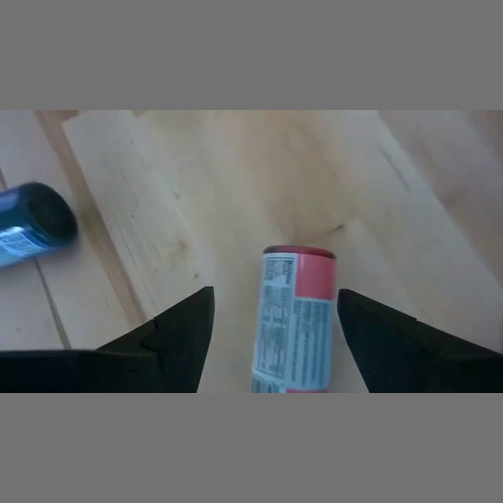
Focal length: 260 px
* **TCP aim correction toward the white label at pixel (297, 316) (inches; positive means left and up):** [-0.3, -0.2]
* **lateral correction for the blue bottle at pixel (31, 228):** left
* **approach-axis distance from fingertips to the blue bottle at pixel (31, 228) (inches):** 0.7
